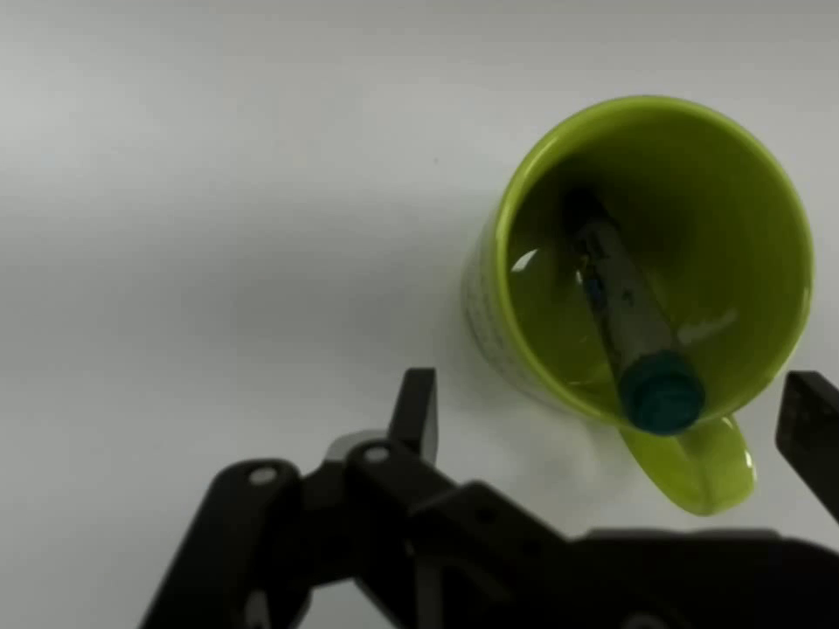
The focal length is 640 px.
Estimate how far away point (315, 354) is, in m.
0.242
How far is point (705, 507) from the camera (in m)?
0.186
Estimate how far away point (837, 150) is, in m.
0.273
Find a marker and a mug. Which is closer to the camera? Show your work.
Marker: at (661, 394), depth ≈ 14.8 cm
Mug: at (700, 197), depth ≈ 20.0 cm
Depths: 14.8 < 20.0
Closer: marker
